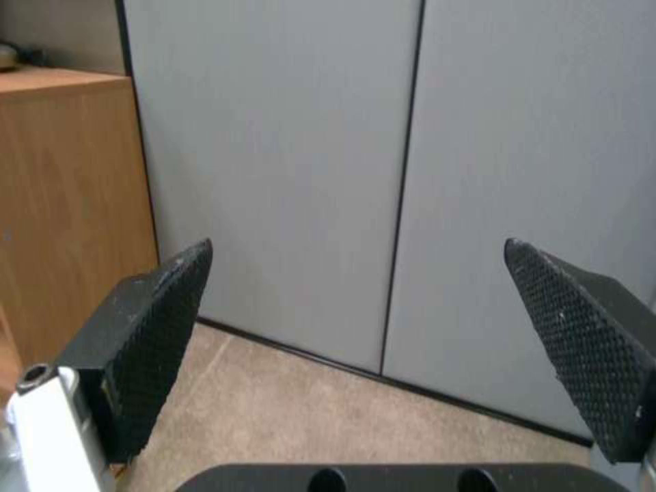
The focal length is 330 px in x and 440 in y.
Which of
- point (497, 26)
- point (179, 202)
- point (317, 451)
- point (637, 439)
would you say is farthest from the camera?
point (179, 202)

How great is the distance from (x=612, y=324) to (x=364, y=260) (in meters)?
0.550

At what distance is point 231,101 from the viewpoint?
1.996 feet

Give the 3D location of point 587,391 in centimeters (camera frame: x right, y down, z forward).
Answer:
(6.6, 2.8, 8.4)

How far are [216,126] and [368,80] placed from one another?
0.301 meters

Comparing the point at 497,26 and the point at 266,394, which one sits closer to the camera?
the point at 497,26

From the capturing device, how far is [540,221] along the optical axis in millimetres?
498

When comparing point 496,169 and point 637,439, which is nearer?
point 637,439

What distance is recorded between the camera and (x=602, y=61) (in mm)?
411

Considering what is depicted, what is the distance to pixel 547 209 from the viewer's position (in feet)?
1.603

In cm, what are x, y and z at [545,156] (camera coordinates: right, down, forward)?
(30.7, -9.5, 46.6)

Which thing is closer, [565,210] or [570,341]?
[570,341]

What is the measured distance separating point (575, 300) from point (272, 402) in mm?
637

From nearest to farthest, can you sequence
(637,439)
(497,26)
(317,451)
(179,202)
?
(637,439)
(497,26)
(317,451)
(179,202)

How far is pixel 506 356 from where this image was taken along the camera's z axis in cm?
58.8

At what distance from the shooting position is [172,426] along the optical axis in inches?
24.02

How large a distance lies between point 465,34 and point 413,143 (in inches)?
5.17

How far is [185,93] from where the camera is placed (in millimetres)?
636

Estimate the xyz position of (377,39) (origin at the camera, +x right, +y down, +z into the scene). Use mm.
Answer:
(74, -230, 493)

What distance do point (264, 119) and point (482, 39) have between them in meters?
0.358

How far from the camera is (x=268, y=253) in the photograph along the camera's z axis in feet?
2.288

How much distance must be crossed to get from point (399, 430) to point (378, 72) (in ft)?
1.558

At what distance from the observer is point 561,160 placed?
1.513 feet
